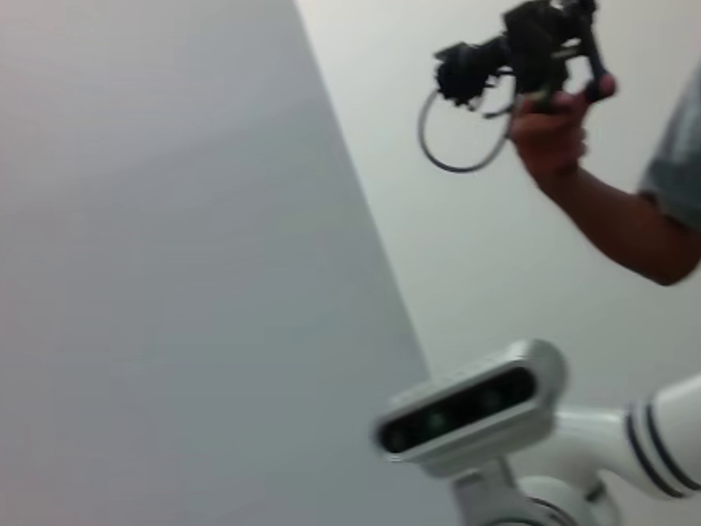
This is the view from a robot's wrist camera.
How far is the spot at (365, 395) from me, looking through this camera?
A. 0.84 metres
B. 1.57 metres

A

How far is the spot at (362, 414) from me, looking through this camera?
A. 0.54 metres
B. 0.35 metres
C. 0.83 metres

C

How far is the spot at (641, 116) from me, looking through this camera?
A. 1.65 metres
B. 0.79 metres
C. 1.14 metres
D. 2.37 metres

D

How far is the spot at (395, 77) from me, looking through this camera?
A. 1.29 metres
B. 0.68 metres
C. 2.45 metres
D. 4.64 metres

C

How far is the spot at (284, 507) from me, looking through this camera?
A. 0.82 metres
B. 0.23 metres
C. 1.55 metres
D. 0.44 metres

A

How far is the spot at (511, 280) from me, looking through this camera?
A. 2.33 metres
B. 4.88 metres
C. 3.37 metres

A

